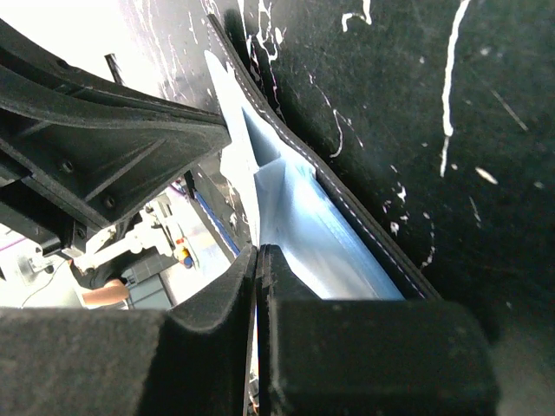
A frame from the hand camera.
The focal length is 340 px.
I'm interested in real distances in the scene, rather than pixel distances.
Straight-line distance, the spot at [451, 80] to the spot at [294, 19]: 5.6 cm.
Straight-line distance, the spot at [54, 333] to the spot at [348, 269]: 9.2 cm.
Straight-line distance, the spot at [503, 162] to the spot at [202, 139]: 14.4 cm.
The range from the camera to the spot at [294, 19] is 10.2 cm.
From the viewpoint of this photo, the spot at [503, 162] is 6.4 cm away.
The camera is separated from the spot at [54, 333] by 3.2 cm.
